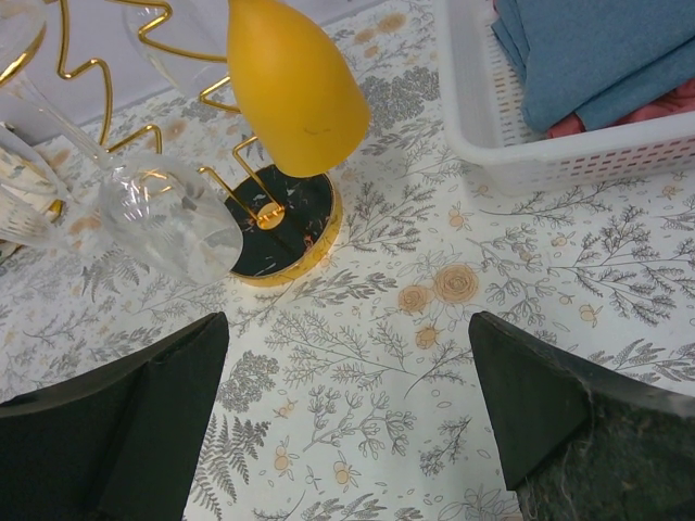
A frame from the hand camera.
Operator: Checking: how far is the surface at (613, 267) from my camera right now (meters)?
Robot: 0.342
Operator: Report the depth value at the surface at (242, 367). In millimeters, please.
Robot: 424
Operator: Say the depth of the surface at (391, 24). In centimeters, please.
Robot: 58.2
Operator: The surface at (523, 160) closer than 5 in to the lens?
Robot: No.
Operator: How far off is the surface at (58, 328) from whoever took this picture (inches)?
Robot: 21.6
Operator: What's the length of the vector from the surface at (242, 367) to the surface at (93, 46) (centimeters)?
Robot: 60.1
